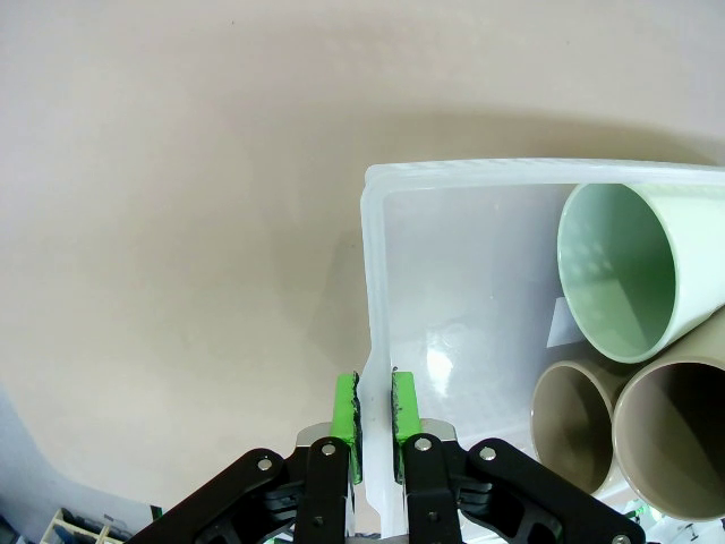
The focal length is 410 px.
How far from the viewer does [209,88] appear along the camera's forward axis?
0.20 meters

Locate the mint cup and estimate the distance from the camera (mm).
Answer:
[617,273], 187 mm

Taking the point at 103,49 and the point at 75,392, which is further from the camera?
the point at 75,392

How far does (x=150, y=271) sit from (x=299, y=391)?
13.1 cm

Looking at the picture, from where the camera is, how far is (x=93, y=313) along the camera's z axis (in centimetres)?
24.3

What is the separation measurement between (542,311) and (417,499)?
0.521ft

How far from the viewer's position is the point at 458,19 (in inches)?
7.38

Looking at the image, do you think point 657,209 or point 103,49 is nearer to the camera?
point 657,209

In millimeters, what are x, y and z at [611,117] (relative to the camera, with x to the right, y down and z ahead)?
(166, -105, 214)

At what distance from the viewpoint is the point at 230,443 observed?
30.2cm

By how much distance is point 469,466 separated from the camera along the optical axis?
0.10 meters

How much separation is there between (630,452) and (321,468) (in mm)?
160

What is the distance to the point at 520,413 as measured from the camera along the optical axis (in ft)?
0.78

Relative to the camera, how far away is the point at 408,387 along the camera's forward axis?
13.6cm

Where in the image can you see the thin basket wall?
(373, 285)

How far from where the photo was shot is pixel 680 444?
163mm

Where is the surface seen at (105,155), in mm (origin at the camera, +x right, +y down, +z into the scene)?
(-145, -73, 202)

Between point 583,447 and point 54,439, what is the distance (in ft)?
1.43
